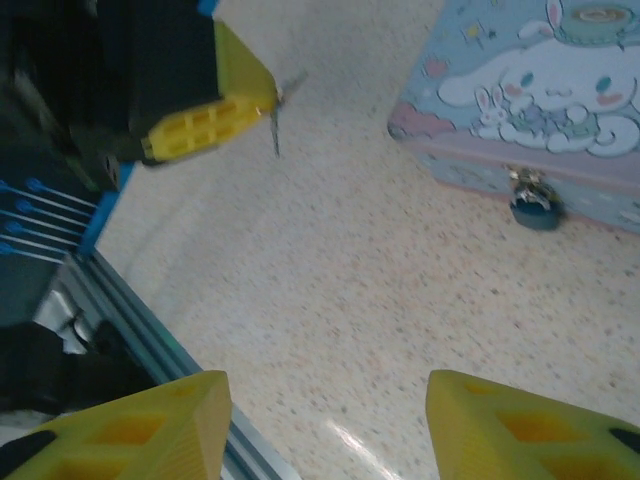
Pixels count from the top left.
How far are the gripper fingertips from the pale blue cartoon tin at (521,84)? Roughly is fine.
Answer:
19 cm away.
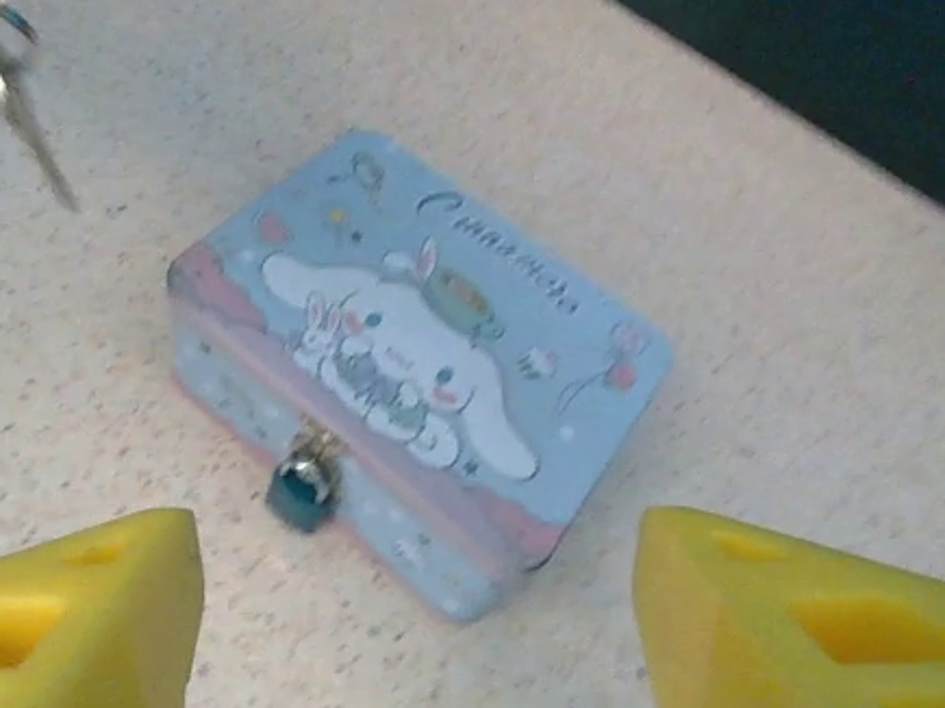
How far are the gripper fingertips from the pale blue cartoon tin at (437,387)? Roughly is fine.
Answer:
23 cm away.
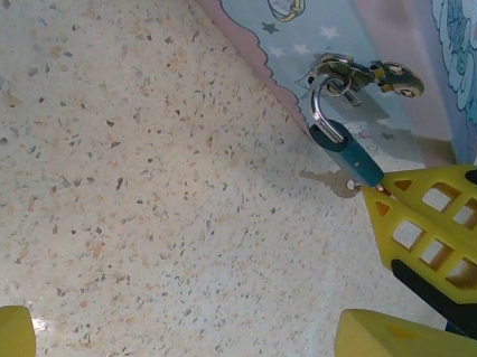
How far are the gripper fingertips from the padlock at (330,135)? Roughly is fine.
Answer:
10 cm away.
